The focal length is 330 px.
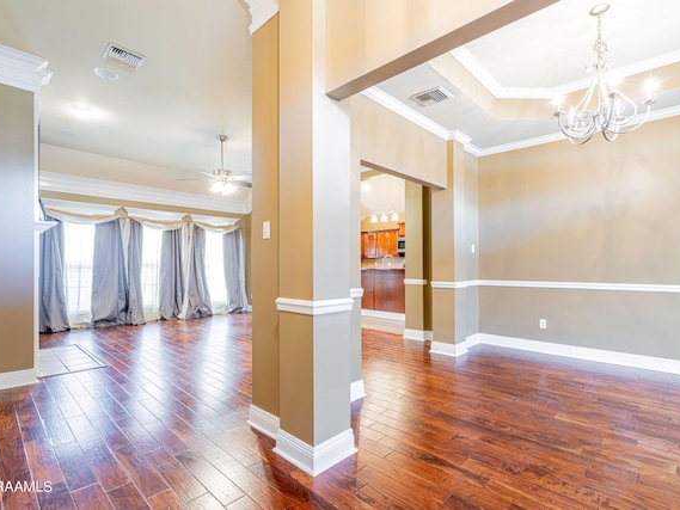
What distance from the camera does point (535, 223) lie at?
4.51 metres

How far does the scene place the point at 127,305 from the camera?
20.6 ft

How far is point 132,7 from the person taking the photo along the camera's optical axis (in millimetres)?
2328

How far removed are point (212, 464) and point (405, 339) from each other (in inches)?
140

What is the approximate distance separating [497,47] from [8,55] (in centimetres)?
435

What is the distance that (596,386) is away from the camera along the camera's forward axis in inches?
125

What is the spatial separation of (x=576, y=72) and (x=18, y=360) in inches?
243

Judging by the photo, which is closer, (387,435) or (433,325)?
(387,435)

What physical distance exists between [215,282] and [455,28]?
7.33 meters

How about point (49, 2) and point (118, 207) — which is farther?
point (118, 207)

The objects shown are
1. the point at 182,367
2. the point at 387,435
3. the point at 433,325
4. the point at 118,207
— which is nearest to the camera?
the point at 387,435

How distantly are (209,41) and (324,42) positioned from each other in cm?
139

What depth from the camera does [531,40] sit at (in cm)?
285

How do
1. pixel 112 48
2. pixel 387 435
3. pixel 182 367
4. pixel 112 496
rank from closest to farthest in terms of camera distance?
pixel 112 496 < pixel 387 435 < pixel 112 48 < pixel 182 367

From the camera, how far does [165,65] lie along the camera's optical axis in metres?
3.01

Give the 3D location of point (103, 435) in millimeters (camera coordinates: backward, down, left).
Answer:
(-2133, 1208, 1585)

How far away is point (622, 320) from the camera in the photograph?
12.8ft

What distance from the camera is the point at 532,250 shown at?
4.54 meters

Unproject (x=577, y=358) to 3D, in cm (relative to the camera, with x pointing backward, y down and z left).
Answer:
(-410, 127, -289)

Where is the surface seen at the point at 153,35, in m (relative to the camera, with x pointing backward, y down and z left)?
(-2.62, -1.80, 1.53)

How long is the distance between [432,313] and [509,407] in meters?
2.16

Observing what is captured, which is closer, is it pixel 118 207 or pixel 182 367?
pixel 182 367

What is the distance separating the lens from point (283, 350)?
198cm
